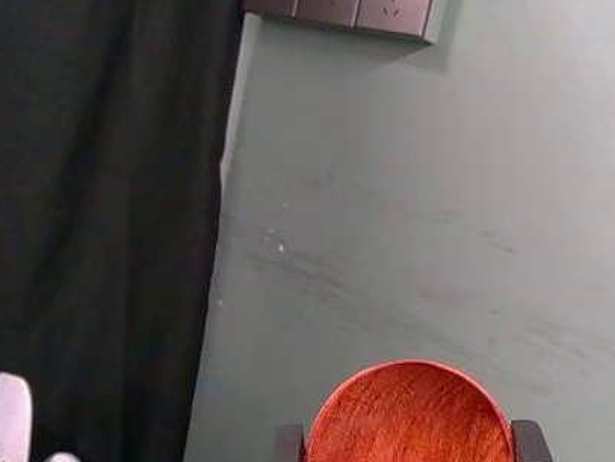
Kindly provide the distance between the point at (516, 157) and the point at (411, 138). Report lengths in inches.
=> around 4.9 inches
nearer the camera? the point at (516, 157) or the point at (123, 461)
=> the point at (516, 157)
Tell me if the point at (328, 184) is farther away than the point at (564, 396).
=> yes
